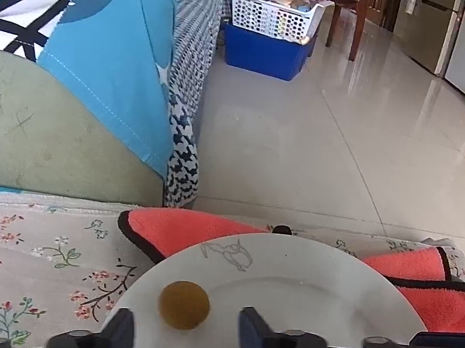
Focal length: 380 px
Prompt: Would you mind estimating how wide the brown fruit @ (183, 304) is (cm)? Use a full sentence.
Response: Width-wise, the brown fruit @ (183, 304) comes in at 3.0 cm.

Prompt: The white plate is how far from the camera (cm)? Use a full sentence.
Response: The distance from the camera to the white plate is 23.4 cm.

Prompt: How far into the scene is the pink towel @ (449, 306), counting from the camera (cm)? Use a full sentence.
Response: The pink towel @ (449, 306) sits 20.5 cm from the camera.

